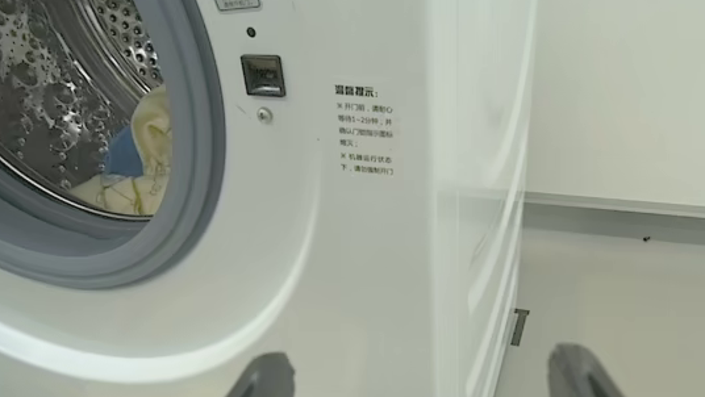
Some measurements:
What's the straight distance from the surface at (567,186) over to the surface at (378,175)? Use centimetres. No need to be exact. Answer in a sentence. A string stretched from the surface at (567,186) to the surface at (378,175) would measure 73 centimetres.
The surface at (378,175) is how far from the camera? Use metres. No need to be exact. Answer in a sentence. From the viewpoint of this photo, the surface at (378,175) is 0.35 metres away.
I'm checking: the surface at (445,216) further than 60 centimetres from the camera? no
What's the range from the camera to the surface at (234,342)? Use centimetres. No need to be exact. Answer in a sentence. From the viewpoint of this photo, the surface at (234,342) is 47 centimetres away.
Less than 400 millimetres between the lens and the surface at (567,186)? no
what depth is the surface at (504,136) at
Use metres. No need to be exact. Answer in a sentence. From the lens, the surface at (504,136) is about 0.55 metres away.
